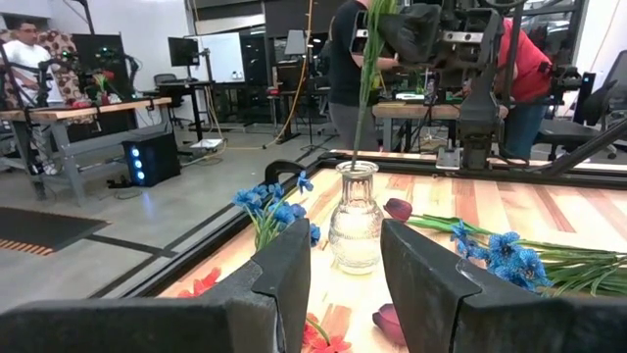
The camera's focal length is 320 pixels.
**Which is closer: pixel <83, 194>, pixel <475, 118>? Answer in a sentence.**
In this photo, of pixel <83, 194> and pixel <475, 118>, the one closer to the camera is pixel <475, 118>.

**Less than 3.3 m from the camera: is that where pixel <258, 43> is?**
no

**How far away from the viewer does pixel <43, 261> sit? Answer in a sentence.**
Pixel <43, 261> lies at roughly 2.07 m from the camera.

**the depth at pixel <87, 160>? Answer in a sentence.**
The camera sees pixel <87, 160> at a depth of 3.12 m.

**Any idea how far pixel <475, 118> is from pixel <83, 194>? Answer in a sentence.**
From pixel <475, 118> to pixel <83, 194> it is 3.47 m.

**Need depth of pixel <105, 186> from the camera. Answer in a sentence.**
As far as I can tell, pixel <105, 186> is 3.39 m from the camera.

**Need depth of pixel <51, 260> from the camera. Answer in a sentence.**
From the lens, pixel <51, 260> is about 2.08 m away.

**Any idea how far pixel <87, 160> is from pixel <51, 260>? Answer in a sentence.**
From pixel <87, 160> to pixel <51, 260> it is 1.37 m.

